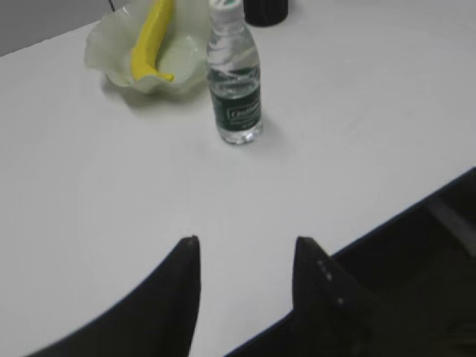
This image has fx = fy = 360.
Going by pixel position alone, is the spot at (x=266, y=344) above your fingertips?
no
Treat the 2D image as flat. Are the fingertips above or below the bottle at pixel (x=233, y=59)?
below
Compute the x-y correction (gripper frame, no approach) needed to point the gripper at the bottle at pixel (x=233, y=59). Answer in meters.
0.009 meters to the left and 0.039 meters up
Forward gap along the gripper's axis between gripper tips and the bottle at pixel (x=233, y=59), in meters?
0.274 meters
